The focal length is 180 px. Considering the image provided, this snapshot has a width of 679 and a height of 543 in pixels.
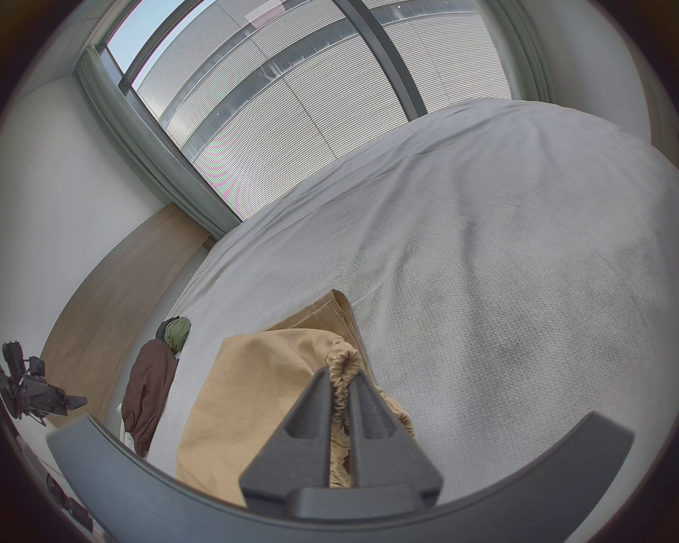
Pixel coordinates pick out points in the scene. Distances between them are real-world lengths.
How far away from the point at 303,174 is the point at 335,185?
2.391ft

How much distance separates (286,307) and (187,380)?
11.35 inches

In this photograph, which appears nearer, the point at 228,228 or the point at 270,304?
the point at 270,304

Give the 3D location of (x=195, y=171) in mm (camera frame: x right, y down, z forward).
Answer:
(-1005, -694, 975)

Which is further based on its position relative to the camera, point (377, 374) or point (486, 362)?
point (377, 374)

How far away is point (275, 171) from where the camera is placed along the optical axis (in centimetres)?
106.8

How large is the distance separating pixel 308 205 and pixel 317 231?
194 mm

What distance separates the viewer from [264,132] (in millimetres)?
895

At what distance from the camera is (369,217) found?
27.7 cm

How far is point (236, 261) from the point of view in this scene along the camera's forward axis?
0.530 metres

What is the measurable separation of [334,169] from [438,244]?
68.3 cm

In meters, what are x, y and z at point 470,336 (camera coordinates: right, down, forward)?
(0.088, 0.043, 0.103)

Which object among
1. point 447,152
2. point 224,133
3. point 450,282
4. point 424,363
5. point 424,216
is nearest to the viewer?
point 424,363

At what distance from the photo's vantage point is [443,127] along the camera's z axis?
434 millimetres

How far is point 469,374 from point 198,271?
1207mm

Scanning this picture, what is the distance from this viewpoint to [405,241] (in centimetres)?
19.8

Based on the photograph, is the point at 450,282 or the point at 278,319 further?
the point at 278,319

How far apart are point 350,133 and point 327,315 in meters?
1.170

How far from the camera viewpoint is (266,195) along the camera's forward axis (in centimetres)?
116.4

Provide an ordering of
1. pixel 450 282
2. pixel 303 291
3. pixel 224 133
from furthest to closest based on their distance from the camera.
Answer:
1. pixel 224 133
2. pixel 303 291
3. pixel 450 282

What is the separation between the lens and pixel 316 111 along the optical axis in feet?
2.780

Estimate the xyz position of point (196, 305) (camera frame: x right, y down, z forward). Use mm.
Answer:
(-483, 115, 518)

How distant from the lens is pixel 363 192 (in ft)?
1.192
